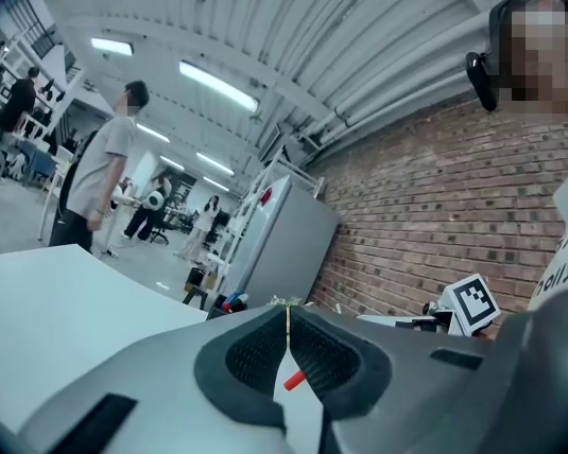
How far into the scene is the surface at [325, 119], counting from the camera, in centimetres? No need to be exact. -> 156
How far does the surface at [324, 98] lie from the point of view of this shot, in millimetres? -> 1680
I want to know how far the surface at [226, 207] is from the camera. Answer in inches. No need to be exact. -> 168
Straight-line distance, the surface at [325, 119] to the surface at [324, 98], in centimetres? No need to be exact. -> 46
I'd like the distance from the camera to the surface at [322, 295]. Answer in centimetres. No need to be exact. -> 115
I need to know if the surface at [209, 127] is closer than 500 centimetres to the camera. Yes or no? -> Yes.
